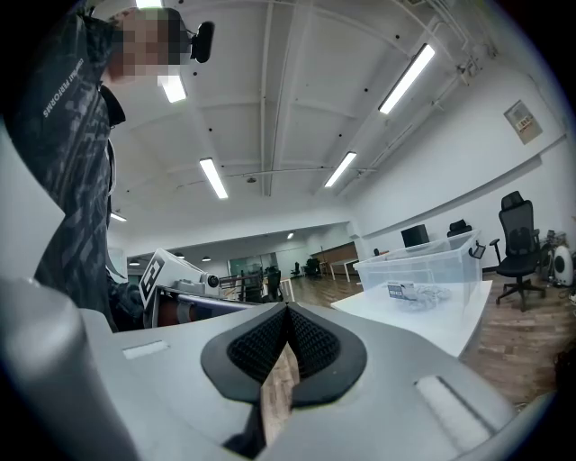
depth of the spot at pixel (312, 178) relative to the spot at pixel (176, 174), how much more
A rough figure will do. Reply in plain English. Something like 1.4 m.
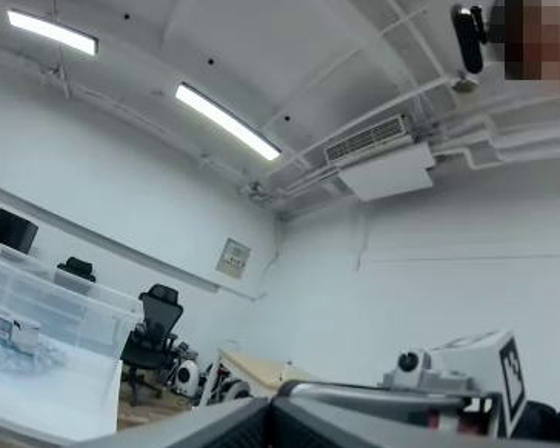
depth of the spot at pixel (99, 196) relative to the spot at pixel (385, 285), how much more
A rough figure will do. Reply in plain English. Something like 0.4 m.
